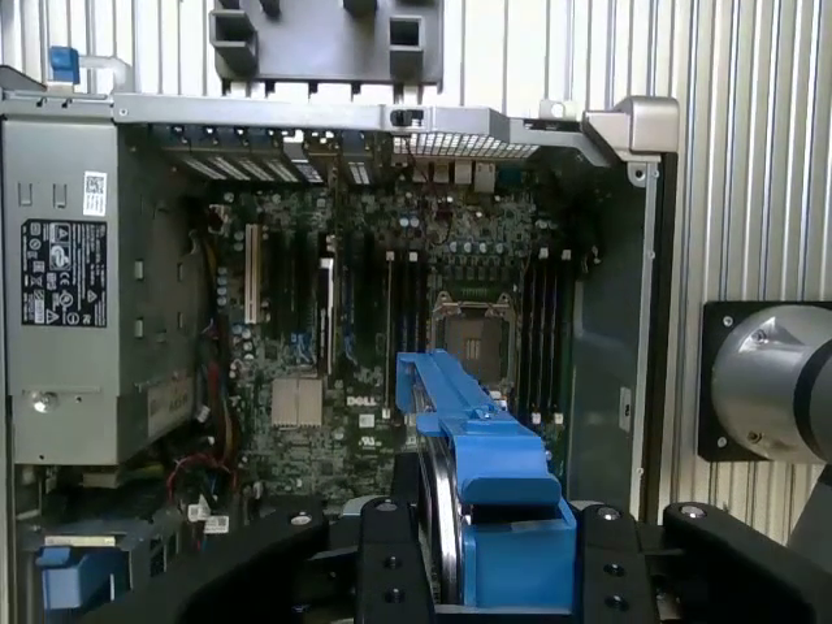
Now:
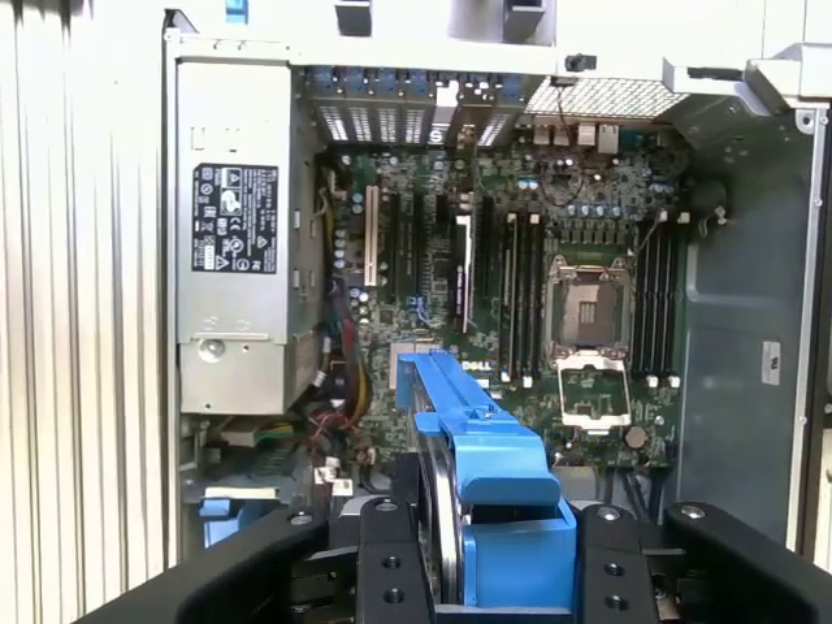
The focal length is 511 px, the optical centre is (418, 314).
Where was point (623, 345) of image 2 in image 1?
[509, 381]
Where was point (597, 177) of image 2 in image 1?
[479, 214]
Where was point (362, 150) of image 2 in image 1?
[245, 187]
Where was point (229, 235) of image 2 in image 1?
[59, 290]
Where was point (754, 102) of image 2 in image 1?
[593, 153]
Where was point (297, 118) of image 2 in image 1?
[134, 171]
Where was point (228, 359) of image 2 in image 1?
[61, 411]
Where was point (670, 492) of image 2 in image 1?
hidden
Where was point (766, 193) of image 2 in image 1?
[622, 238]
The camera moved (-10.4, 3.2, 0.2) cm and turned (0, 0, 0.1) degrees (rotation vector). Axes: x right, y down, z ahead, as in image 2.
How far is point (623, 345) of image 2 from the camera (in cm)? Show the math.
In image 1: (509, 381)
Lens distortion: small
With the camera's turn undone = (509, 381) rotated by (0, 0, -0.1) degrees = (509, 381)
Parallax in x = 509 - 623 = -114 px
Pixels from centre = 509 - 418 = 91 px
Depth = (focal length * move right - pixels from centre * move ahead) / parallax = (511 * (-10.4) - 91 * 0.2) / (-114) = (-5314.4 - 18.2) / (-114) = -5332.6 / (-114) = 46.8 cm
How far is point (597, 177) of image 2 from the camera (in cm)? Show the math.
In image 1: (479, 214)
Lens distortion: small
With the camera's turn undone = (479, 214) rotated by (0, 0, -0.1) degrees = (479, 214)
Parallax in x = 479 - 597 = -118 px
Pixels from centre = 479 - 418 = 61 px
Depth = (focal length * move right - pixels from centre * move ahead) / parallax = (511 * (-10.4) - 61 * 0.2) / (-118) = (-5314.4 - 12.2) / (-118) = -5326.6 / (-118) = 45.1 cm
